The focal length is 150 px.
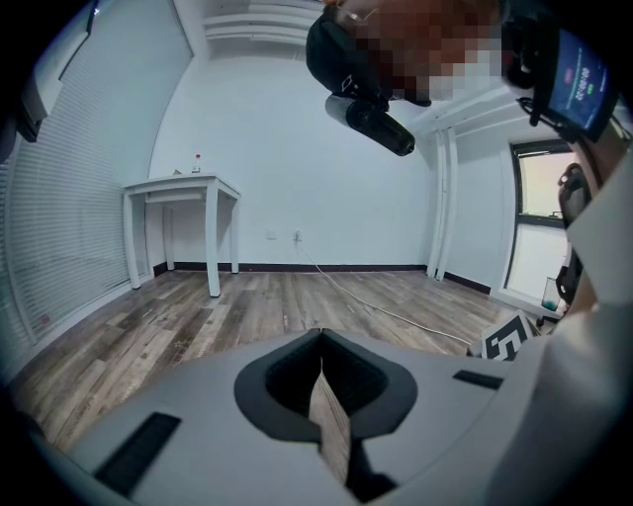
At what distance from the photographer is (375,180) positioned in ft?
5.084

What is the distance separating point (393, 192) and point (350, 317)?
5.219 ft

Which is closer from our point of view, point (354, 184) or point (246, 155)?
point (246, 155)

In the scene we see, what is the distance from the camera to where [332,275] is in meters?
1.536

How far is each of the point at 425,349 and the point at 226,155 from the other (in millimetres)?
2011

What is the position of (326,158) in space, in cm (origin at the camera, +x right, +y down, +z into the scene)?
(7.8, -98.3, 136.9)

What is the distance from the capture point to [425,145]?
164.0 centimetres

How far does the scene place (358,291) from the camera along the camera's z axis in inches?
46.05

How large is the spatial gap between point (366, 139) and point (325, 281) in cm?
163.9

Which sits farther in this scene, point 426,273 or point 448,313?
point 426,273

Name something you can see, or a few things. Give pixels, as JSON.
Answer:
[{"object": "white table", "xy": [183, 187]}]

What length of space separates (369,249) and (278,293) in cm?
117.0

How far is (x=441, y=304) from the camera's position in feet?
3.102

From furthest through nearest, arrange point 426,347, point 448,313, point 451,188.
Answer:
point 451,188, point 448,313, point 426,347

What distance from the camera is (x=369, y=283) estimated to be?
1.374 m

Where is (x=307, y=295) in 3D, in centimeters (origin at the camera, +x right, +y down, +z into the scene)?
(-8.6, 29.0, 102.7)

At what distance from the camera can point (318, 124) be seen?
1.259 meters

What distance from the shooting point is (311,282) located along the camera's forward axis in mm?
1293
